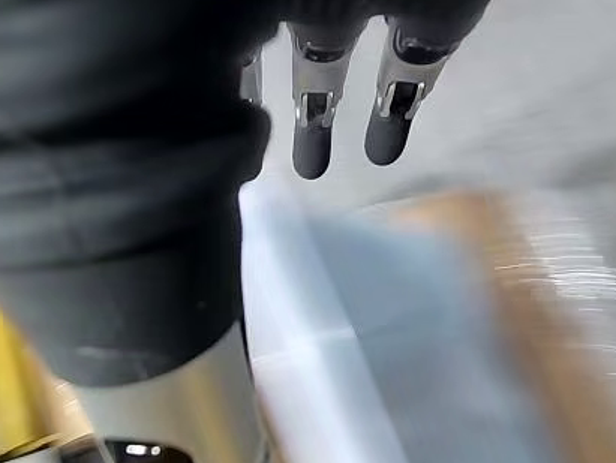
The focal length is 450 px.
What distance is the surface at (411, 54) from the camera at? 10.8 cm
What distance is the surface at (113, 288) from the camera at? 5.9 cm
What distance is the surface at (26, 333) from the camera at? 6.5 cm
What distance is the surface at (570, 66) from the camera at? 52.6 cm
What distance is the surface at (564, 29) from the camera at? 52.7 cm
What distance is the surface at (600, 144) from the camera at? 51.2 cm
